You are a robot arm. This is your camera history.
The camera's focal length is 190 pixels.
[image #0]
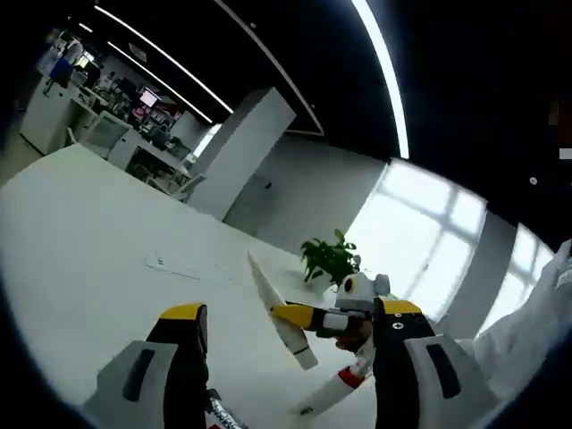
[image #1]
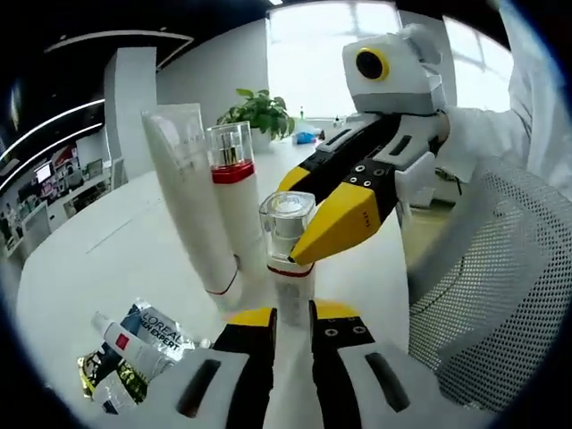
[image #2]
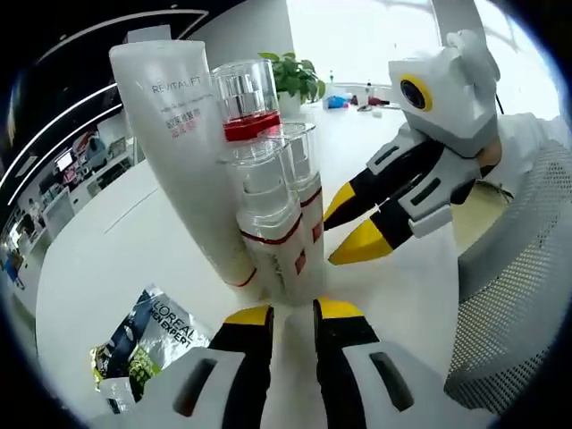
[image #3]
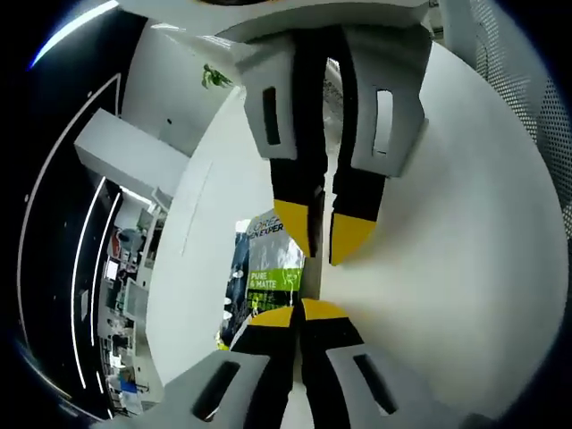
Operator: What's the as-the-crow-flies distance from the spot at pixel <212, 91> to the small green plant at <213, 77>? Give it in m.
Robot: 1.95
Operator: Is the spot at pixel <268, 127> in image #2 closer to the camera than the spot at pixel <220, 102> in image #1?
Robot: yes
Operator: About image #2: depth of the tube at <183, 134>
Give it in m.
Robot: 0.07
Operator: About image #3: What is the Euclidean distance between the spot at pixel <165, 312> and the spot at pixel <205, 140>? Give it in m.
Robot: 0.84
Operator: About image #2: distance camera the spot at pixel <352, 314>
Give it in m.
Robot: 0.08
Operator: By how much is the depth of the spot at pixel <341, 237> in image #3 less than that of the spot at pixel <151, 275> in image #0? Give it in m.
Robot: 0.20
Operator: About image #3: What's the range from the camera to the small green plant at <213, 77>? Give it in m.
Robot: 0.73
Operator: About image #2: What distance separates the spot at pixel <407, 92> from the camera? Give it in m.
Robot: 0.09
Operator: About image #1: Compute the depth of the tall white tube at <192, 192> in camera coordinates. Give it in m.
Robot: 0.11
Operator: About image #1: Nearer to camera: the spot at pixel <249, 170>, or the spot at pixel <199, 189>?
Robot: spot at pixel <199, 189>
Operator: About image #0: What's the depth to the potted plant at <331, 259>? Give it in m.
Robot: 0.98
